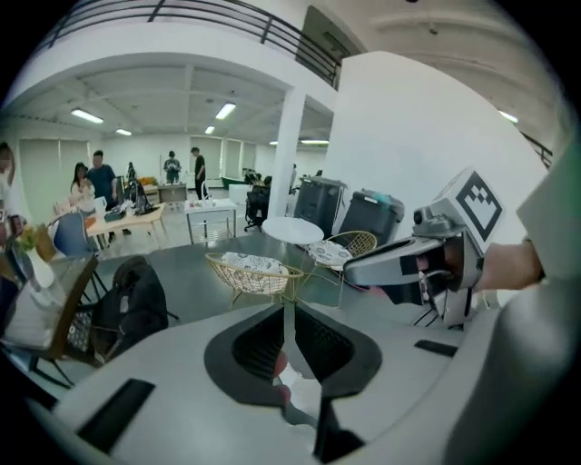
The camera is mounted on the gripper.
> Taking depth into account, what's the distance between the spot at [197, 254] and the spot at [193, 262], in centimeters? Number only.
15.6
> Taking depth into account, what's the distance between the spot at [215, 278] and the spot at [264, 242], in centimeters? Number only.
105.9
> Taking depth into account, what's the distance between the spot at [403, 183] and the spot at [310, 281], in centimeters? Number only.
192.5
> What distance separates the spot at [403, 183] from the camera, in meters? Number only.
1.593
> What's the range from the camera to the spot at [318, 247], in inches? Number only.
52.2
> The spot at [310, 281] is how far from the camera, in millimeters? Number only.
1581
